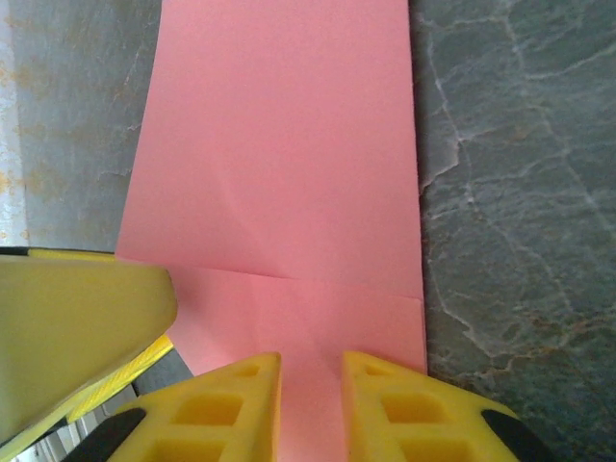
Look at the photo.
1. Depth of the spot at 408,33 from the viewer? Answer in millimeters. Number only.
78
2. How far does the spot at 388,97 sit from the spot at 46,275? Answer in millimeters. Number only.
82
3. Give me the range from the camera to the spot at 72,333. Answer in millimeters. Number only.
79
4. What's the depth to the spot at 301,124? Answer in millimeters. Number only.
99
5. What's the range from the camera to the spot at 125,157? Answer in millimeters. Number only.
202
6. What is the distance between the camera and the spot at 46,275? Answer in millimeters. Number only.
79
